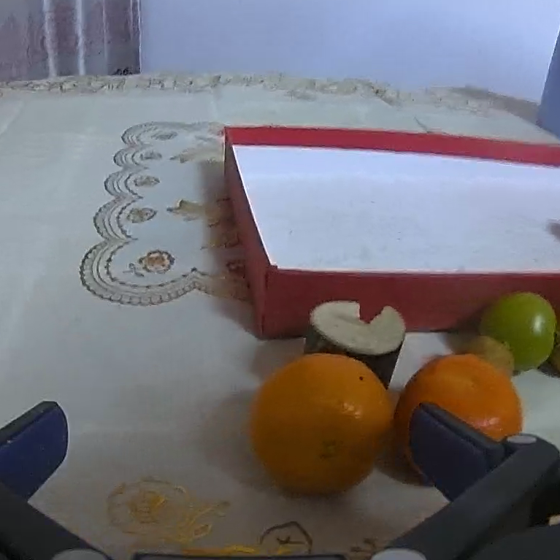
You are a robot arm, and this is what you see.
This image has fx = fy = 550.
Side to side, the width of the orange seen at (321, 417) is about 1.6in.
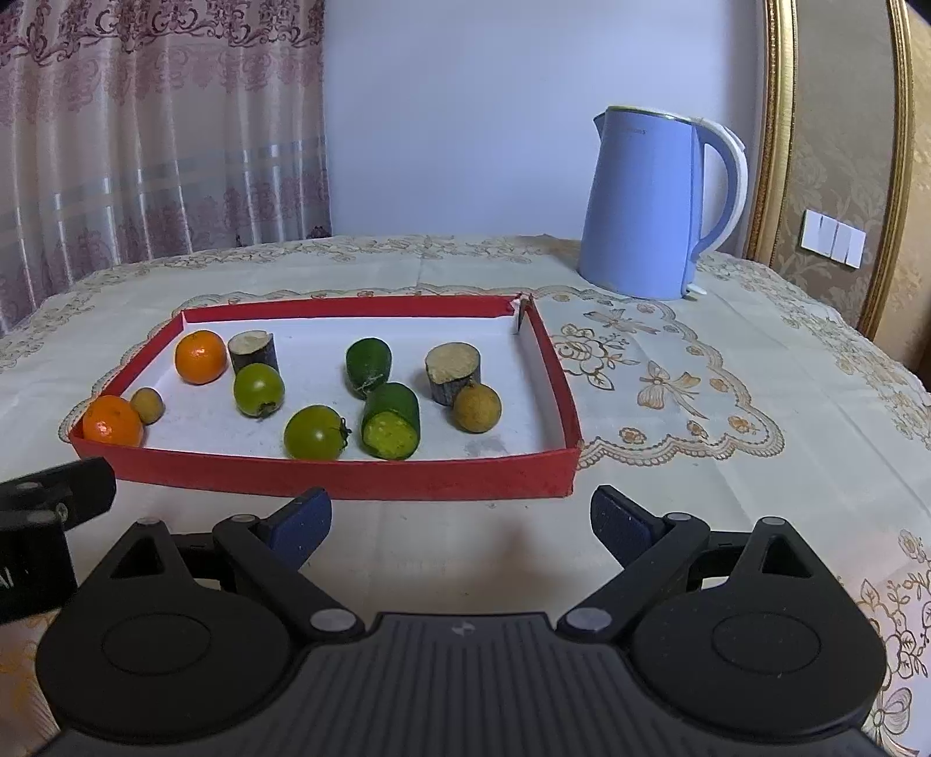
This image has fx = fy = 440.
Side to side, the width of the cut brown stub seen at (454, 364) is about 1.3in.
